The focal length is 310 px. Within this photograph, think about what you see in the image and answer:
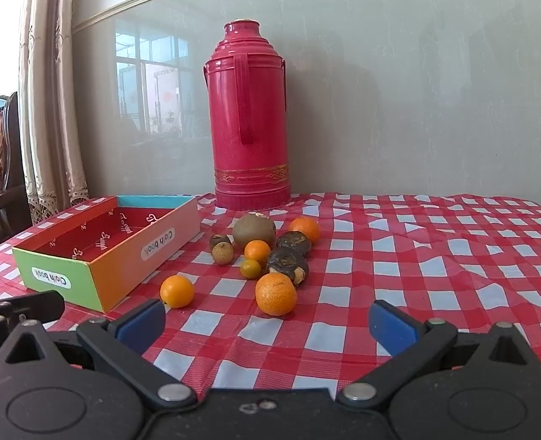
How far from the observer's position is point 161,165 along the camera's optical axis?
76.0 centimetres

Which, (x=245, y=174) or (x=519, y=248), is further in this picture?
(x=245, y=174)

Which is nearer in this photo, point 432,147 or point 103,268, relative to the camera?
point 103,268

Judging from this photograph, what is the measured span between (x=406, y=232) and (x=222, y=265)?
0.258 meters

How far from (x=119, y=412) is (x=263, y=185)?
0.526 m

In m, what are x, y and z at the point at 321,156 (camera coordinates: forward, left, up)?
(0.659, -0.110, 0.137)

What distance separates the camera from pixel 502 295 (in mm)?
241

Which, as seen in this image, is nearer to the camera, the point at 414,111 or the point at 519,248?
the point at 519,248

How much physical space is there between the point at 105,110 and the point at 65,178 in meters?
0.229

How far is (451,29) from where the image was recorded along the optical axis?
49.6 cm

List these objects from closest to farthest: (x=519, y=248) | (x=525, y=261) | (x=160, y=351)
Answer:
(x=160, y=351), (x=525, y=261), (x=519, y=248)

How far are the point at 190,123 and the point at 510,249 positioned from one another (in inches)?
27.30

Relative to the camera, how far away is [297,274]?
1.003ft

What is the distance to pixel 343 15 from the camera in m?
0.550

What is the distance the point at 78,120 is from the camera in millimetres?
786

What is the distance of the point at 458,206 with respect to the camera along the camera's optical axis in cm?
51.5

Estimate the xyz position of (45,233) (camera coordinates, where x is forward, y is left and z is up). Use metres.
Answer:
(0.353, 0.311, -0.017)

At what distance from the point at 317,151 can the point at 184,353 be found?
52.8 centimetres

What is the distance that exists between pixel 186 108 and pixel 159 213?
32.9 centimetres

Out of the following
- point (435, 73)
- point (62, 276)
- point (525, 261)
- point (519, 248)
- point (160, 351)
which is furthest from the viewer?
point (435, 73)

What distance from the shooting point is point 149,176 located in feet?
2.555

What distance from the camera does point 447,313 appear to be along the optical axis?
0.801 feet

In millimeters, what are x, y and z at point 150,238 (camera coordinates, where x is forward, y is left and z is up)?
(349, 141, -21)
